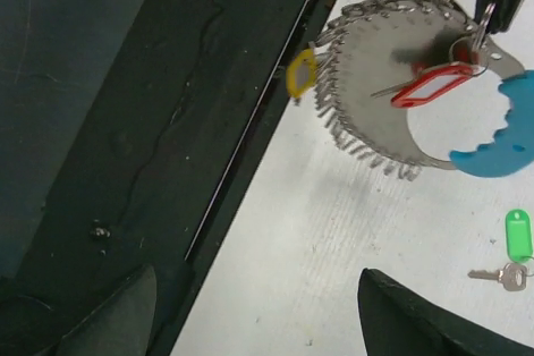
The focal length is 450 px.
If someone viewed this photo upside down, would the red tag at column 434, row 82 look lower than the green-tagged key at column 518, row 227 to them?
Yes.

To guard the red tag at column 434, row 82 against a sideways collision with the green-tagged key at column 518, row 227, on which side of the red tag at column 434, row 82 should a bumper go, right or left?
Right.

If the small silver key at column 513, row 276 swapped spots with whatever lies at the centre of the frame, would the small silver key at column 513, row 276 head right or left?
Left.

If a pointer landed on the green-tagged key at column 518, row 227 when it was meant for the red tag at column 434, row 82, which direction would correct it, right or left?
Left.

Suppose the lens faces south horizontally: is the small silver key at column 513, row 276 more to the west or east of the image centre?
West.

